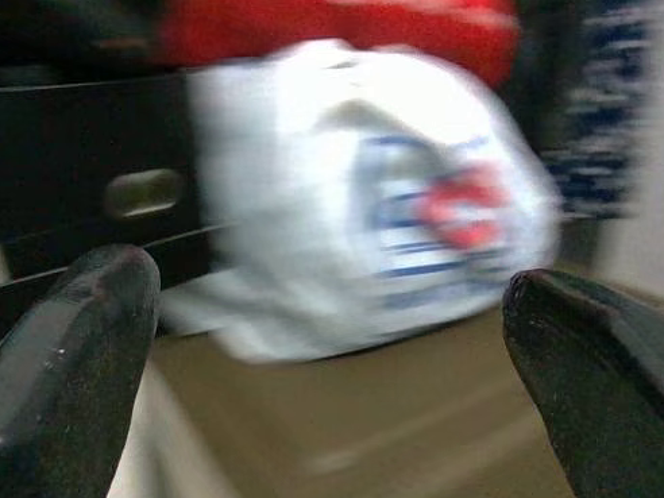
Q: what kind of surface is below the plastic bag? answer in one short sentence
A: it's a plain brownish surface, blurred by motion.
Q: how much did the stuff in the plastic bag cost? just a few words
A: can't tell from the photo
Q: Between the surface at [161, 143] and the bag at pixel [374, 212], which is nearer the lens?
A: the surface at [161, 143]
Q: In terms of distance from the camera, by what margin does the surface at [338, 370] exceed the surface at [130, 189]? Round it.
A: 8 cm
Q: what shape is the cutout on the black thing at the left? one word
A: oval
